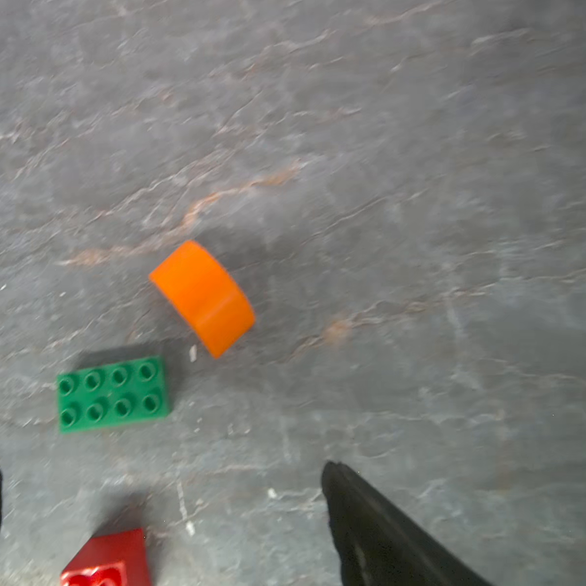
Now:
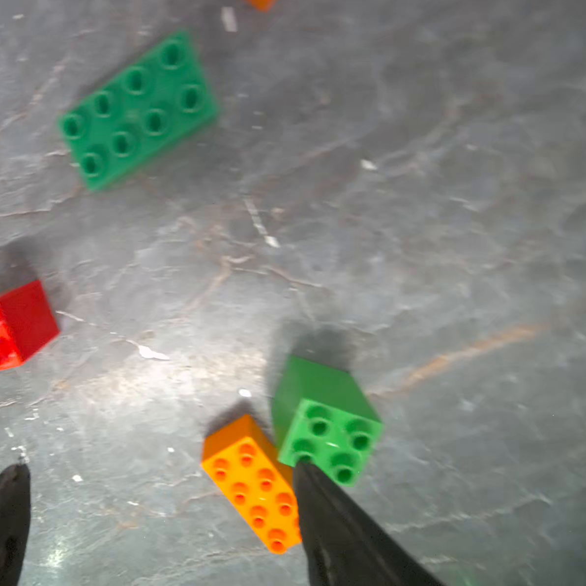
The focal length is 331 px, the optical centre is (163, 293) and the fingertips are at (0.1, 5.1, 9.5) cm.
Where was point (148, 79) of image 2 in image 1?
[125, 379]
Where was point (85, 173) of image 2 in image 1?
[61, 421]
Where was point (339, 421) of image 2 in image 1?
out of view
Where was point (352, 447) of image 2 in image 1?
out of view
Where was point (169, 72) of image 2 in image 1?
[140, 382]
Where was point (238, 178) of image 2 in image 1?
[175, 462]
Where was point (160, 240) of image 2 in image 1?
[102, 488]
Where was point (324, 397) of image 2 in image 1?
out of view
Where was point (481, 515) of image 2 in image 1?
out of view
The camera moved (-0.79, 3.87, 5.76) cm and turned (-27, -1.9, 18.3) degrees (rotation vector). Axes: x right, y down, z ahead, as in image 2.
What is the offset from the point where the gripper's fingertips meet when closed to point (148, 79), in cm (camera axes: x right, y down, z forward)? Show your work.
Match in image 1: (125, 379)
Lens distortion: small, but non-square pixels can throw off triangulation
Depth by eye ≈ 13.0 cm
Right of the camera ≈ -0.6 cm
Down from the camera ≈ -7.8 cm
Offset = (right, down, depth) − fingertips = (-0.6, -7.8, 13.0) − (0.1, 5.1, 9.5) = (-0.7, -12.9, 3.5) cm
Between the fingers? no
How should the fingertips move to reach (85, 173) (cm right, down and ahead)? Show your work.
Match in image 1: (61, 421)
Lens distortion: small, but non-square pixels can throw off triangulation
Depth by eye ≈ 14.4 cm
Right of the camera ≈ -3.4 cm
Down from the camera ≈ -4.9 cm
Offset = (right, down, depth) − fingertips = (-3.4, -4.9, 14.4) − (0.1, 5.1, 9.5) = (-3.5, -10.0, 4.9) cm
Between the fingers? no
